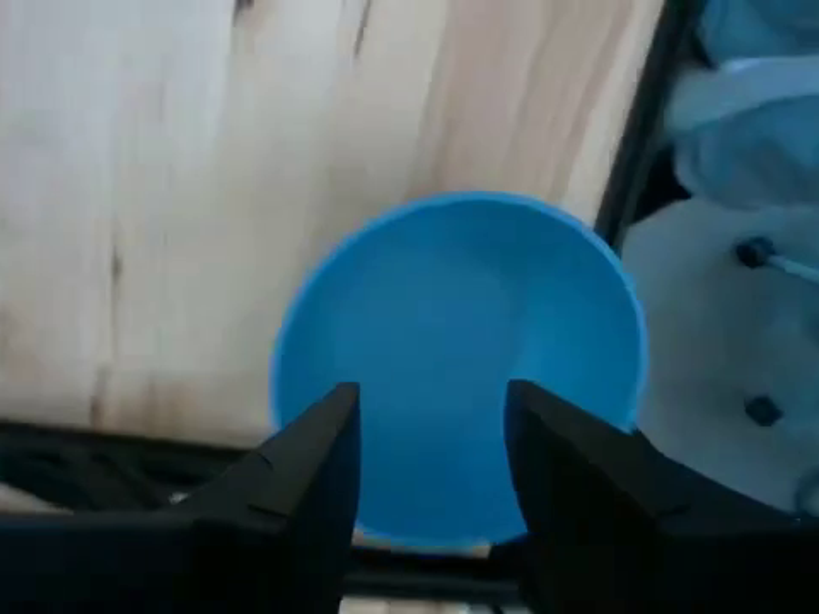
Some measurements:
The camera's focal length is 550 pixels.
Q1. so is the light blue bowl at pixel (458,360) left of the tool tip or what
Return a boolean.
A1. false

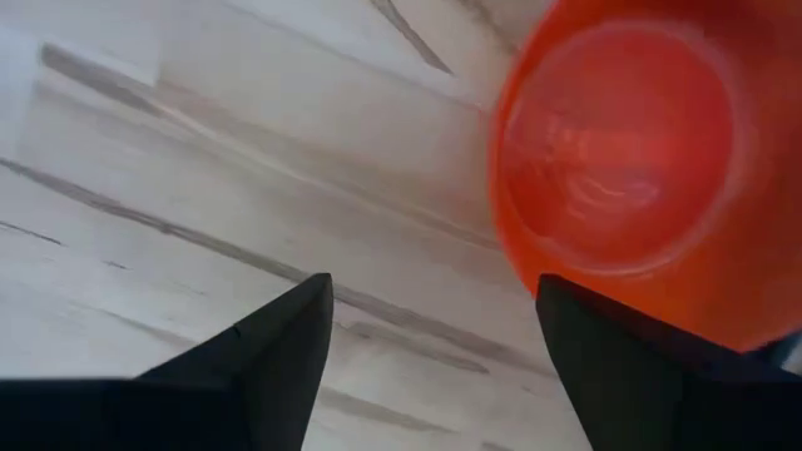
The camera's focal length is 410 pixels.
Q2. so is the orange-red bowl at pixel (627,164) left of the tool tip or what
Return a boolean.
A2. false

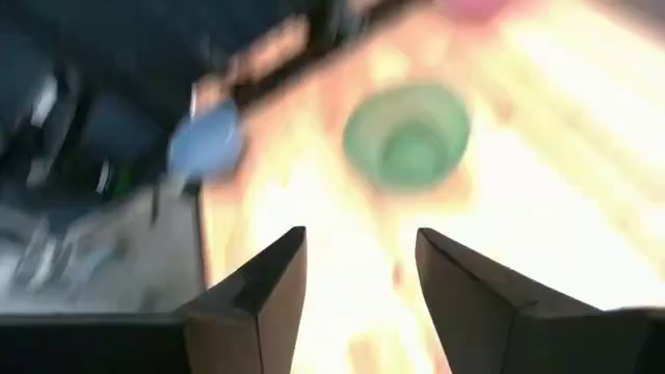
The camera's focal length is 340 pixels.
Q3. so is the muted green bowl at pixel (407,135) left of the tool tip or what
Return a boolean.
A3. false

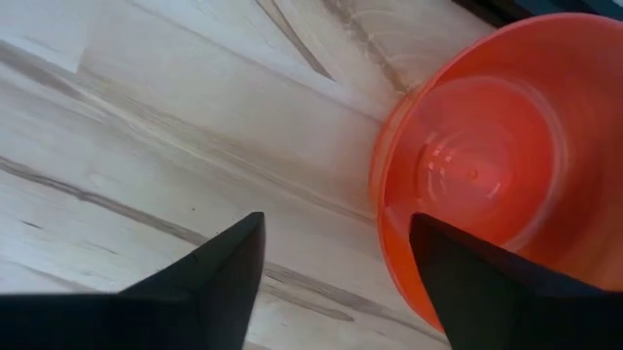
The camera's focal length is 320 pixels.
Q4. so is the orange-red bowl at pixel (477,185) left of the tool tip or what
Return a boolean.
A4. false

